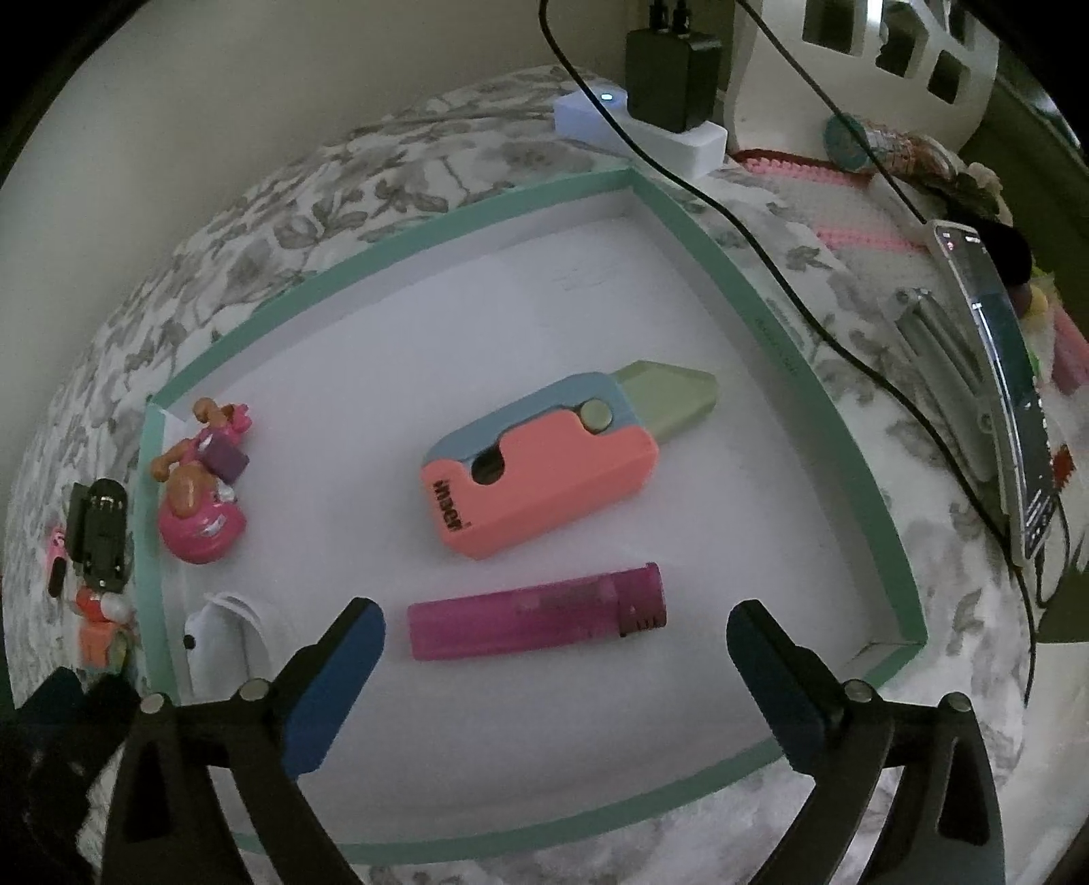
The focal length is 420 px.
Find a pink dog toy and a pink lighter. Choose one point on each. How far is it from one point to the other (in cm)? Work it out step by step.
Pink dog toy: at (201, 501), depth ≈ 12.7 cm
Pink lighter: at (538, 613), depth ≈ 12.2 cm
Offset in the image plane ≈ 14.2 cm
Depth offset = 12.7 - 12.2 = 0.5 cm
Total distance = sqrt(offset in the image plane^2 + depth offset^2) = sqrt(14.2^2 + 0.5^2) = 14.2 cm
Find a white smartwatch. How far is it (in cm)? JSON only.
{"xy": [225, 634], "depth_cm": 13.0}
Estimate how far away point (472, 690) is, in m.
0.126
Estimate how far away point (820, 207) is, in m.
0.200
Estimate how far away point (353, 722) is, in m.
0.125
